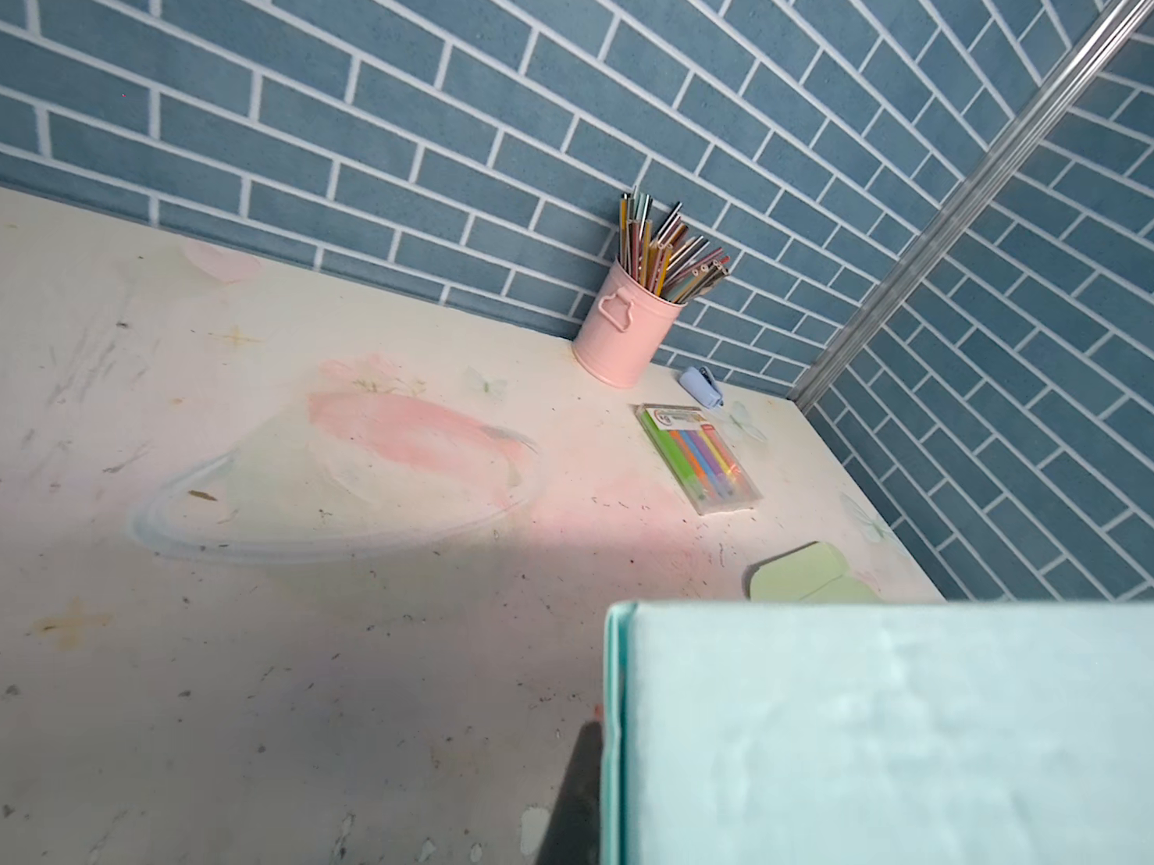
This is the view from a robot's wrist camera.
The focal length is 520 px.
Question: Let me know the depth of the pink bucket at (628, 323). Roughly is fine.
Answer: approx. 59 cm

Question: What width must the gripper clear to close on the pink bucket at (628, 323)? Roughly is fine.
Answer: approx. 9 cm

